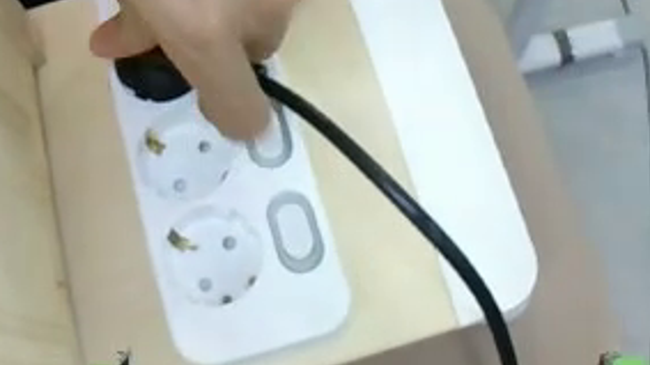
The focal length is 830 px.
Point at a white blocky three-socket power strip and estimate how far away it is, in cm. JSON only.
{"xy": [246, 267], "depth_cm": 30.5}
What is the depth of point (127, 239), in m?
0.346
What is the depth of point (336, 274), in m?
0.305
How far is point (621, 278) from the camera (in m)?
1.299
